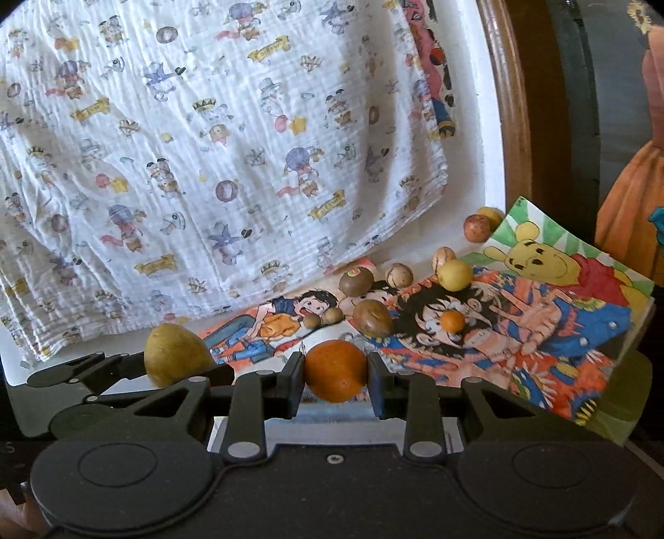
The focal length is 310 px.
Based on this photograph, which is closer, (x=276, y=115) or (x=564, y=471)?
(x=564, y=471)

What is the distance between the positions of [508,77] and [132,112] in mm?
706

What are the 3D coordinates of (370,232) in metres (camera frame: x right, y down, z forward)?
(0.069, -0.104, 0.594)

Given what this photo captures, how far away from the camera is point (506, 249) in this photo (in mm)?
591

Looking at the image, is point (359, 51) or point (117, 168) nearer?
point (117, 168)

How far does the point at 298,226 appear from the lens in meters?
0.518

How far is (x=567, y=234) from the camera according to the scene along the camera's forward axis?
0.537m

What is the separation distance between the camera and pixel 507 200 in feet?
2.099

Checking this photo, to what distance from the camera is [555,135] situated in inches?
21.37

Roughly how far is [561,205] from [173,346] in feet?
2.876

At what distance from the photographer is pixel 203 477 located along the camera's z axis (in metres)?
0.045

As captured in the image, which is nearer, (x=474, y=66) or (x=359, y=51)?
(x=359, y=51)

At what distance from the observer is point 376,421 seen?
12.72 inches

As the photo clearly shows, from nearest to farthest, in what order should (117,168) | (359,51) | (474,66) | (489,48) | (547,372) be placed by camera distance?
1. (547,372)
2. (117,168)
3. (359,51)
4. (489,48)
5. (474,66)

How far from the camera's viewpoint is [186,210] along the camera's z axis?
1.443 feet

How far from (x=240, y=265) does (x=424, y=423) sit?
0.481m

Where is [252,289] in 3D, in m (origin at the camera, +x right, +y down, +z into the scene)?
(-0.143, 0.006, 0.529)

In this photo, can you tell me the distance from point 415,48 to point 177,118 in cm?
45.2

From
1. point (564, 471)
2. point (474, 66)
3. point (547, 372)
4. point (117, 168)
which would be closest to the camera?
point (564, 471)

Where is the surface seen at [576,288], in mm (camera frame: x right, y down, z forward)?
(427, 5, 428)

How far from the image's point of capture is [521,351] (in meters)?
0.360

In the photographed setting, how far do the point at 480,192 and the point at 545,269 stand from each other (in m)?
0.284

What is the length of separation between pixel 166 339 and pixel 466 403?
0.661 ft
